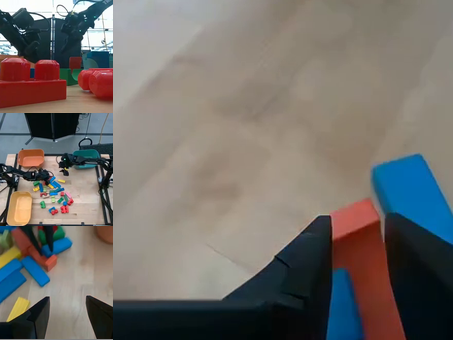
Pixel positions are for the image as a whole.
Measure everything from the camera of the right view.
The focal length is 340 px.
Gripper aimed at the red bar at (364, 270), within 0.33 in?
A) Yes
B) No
B) No
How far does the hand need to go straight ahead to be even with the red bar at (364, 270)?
0.8 cm
